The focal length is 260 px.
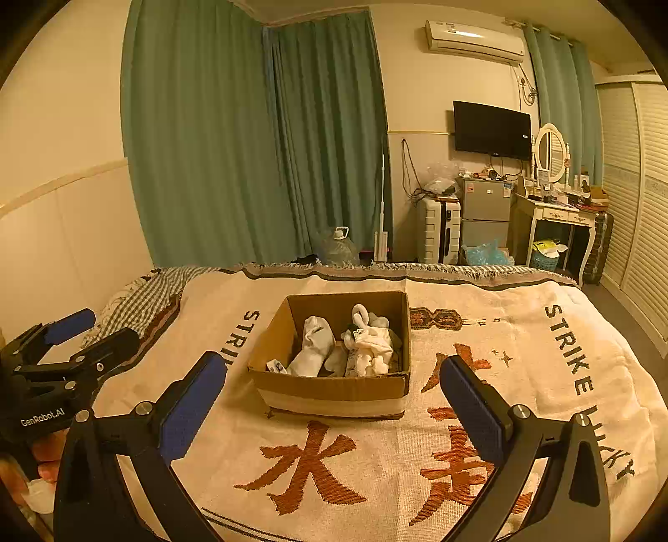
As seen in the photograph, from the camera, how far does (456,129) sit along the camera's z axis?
1.622 metres

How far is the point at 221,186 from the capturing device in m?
1.326

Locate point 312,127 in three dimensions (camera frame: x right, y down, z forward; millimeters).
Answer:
(-189, -1328, 1960)

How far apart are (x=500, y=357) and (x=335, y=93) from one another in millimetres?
2238

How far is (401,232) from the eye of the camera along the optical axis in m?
2.193

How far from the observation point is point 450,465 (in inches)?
9.92

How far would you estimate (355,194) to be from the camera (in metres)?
2.188

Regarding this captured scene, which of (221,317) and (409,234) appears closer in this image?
(221,317)

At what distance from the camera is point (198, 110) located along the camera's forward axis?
1.014 metres

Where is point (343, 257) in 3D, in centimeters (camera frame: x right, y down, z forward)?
(6.8, -16.3, 182.5)

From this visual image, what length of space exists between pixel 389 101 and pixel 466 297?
1911mm

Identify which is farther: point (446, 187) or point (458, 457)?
point (446, 187)

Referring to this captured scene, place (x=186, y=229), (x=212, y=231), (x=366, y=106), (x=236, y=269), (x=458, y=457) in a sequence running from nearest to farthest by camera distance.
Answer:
(x=458, y=457) → (x=236, y=269) → (x=186, y=229) → (x=212, y=231) → (x=366, y=106)

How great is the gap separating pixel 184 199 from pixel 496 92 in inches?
94.81

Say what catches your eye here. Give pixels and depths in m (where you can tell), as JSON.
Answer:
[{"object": "small fridge", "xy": [484, 212], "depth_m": 1.585}, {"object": "suitcase", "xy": [438, 232], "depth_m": 1.714}, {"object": "dressing table", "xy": [559, 217]}, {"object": "brown cardboard box", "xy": [330, 385], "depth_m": 0.299}, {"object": "cream blanket", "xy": [522, 354], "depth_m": 0.379}]

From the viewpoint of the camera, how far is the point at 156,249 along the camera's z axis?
924 mm

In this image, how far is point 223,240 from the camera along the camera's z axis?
1401mm

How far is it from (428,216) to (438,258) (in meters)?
0.336
